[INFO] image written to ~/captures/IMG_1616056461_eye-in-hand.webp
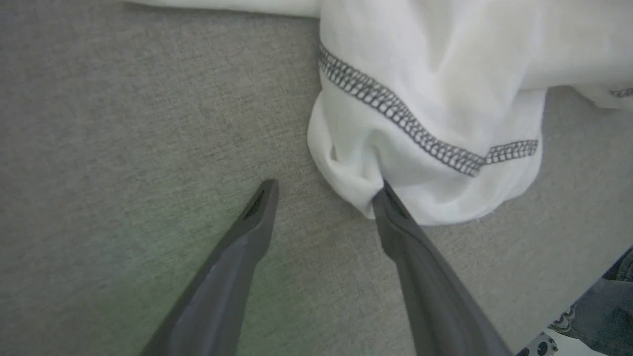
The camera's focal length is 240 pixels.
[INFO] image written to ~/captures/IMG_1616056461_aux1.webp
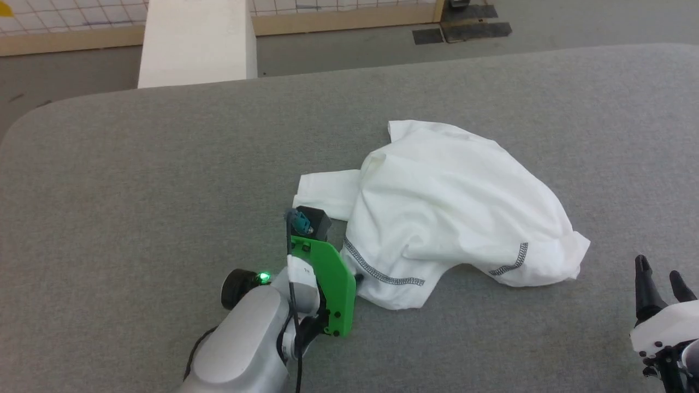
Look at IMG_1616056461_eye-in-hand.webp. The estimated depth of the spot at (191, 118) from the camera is 3.9 inches.
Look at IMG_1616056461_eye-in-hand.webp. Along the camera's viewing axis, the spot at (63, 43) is 3.3 inches out.
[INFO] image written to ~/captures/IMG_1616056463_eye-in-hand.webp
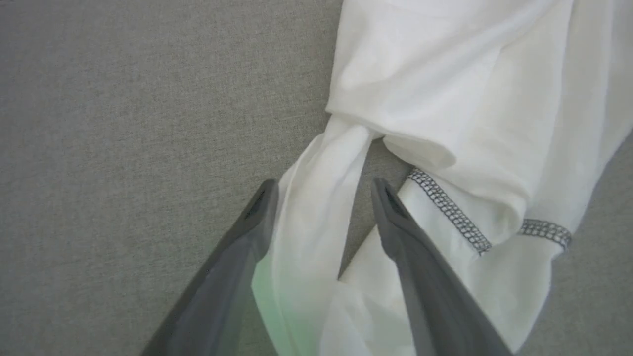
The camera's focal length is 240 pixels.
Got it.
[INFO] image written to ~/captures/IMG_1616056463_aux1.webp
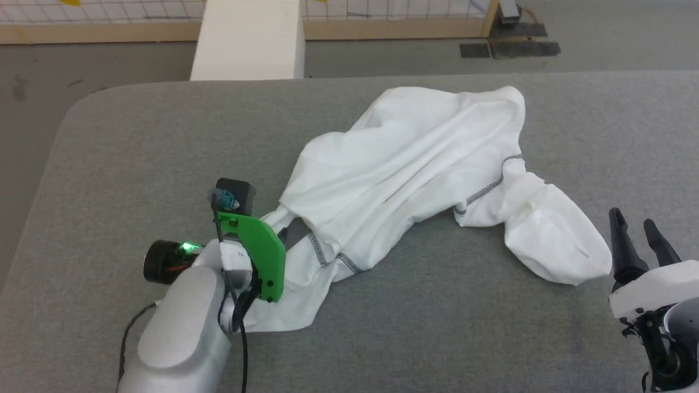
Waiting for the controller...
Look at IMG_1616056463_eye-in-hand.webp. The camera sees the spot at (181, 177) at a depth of 5.2 inches.
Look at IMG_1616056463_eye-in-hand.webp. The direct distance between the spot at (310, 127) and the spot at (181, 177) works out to 3.1 inches.
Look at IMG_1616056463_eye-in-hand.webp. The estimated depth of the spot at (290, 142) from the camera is 5.6 inches.
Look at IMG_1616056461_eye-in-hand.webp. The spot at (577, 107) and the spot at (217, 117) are 8.6 inches apart.
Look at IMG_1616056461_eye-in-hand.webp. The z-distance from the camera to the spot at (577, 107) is 5.9 inches.
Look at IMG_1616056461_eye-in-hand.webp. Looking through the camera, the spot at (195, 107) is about 3.9 inches away.
